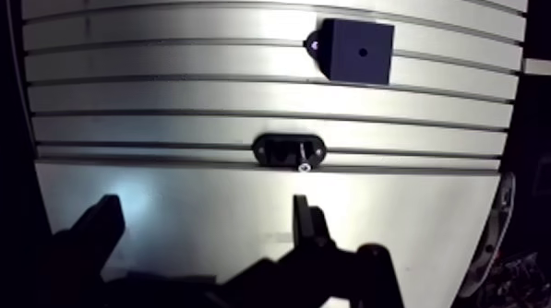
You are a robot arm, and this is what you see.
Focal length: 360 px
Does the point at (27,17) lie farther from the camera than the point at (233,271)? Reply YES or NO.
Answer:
NO.
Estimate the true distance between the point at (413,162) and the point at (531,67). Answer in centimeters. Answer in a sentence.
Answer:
The direct distance between the point at (413,162) and the point at (531,67) works out to 148.2 centimetres.
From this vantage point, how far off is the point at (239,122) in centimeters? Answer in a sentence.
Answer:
From the lens, the point at (239,122) is about 49.2 centimetres away.
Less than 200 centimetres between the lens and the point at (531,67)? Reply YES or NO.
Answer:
YES.
